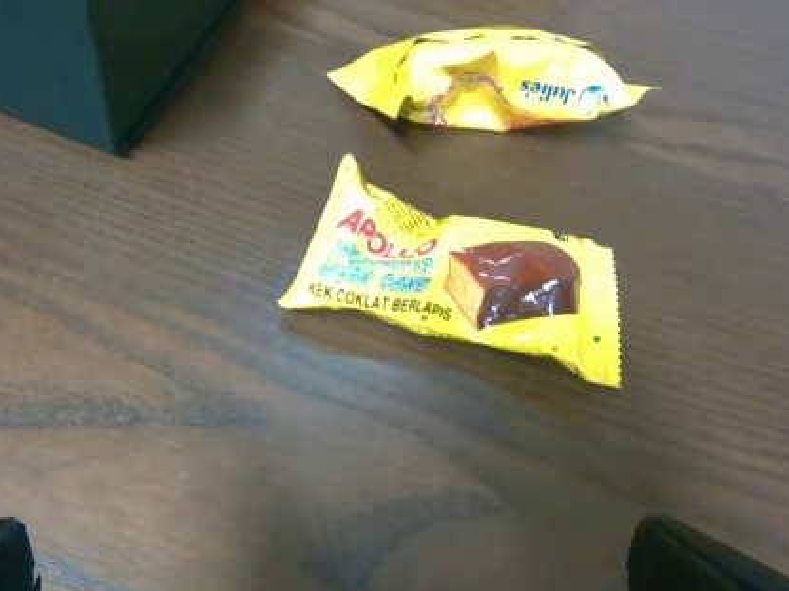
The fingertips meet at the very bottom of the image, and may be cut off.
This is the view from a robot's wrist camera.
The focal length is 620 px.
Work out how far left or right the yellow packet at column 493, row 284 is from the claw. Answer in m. Right: 0.05 m
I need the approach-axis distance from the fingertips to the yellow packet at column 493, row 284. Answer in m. Approximately 0.11 m
